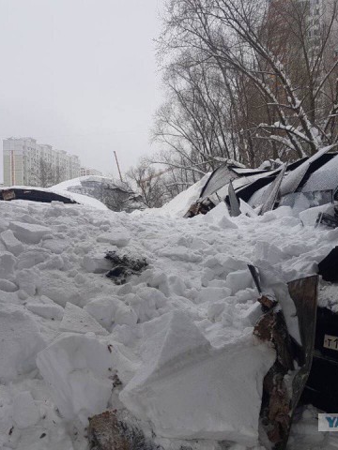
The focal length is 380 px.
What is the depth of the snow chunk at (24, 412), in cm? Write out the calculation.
Edges: (26, 390), (26, 428)
True span ~ 22.1 cm
Span in pixels = 428 - 390 = 38 px
Depth = focal length * true span / span in pixels = 380 * 22.1 / 38 = 221.0 cm
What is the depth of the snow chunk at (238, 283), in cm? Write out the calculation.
Edges: (225, 285), (251, 277)
True span ~ 27.7 cm
Span in pixels = sqrt((251 - 225)**2 + (285 - 277)**2) = 27 px
Depth = focal length * true span / span in pixels = 380 * 27.7 / 27 = 389.9 cm
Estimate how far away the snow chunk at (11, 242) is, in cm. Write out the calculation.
Edges: (2, 231), (20, 253)
True span ~ 29.9 cm
Span in pixels = sqrt((20 - 2)**2 + (253 - 231)**2) = 28 px
Depth = focal length * true span / span in pixels = 380 * 29.9 / 28 = 405.8 cm
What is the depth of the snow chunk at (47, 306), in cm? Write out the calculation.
Edges: (28, 300), (62, 317)
True span ~ 30.9 cm
Span in pixels = sqrt((62 - 28)**2 + (317 - 300)**2) = 38 px
Depth = focal length * true span / span in pixels = 380 * 30.9 / 38 = 309.0 cm
